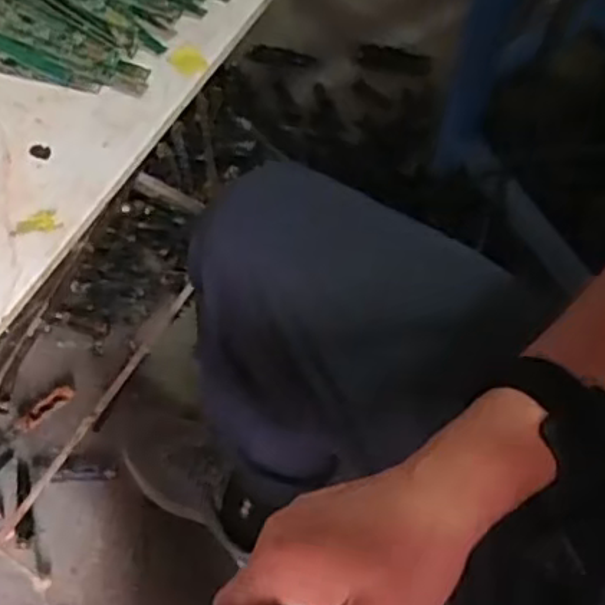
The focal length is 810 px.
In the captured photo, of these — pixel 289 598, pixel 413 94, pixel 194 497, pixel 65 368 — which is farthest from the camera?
pixel 413 94

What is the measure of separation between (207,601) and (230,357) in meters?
0.394

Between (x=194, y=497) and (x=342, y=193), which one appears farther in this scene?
(x=194, y=497)

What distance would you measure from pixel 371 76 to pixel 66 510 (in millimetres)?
670

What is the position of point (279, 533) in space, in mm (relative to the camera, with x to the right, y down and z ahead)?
(-10, 99, 340)

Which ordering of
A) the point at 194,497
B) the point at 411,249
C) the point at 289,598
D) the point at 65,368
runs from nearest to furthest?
1. the point at 289,598
2. the point at 411,249
3. the point at 194,497
4. the point at 65,368

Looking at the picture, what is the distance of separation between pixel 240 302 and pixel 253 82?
0.664m

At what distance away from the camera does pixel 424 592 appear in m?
0.328

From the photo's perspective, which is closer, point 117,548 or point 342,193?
point 342,193

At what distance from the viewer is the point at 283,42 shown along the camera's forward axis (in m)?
1.121

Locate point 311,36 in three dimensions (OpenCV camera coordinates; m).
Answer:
(0.005, -0.338, 1.128)

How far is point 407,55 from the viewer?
44.38 inches

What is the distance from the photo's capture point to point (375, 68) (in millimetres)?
1123

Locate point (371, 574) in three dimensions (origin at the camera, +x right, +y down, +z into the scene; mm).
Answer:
(28, 111, 326)

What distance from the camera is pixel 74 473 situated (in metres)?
0.888

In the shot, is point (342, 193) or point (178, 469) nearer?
point (342, 193)

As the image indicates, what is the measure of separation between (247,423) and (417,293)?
18.7 cm

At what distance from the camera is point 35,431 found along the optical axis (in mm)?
917

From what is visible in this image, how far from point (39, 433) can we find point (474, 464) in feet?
2.266

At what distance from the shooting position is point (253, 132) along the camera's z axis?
1043mm

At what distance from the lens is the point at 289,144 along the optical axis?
1.044 meters

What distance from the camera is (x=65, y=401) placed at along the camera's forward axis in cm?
93.2

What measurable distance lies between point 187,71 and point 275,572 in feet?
1.283
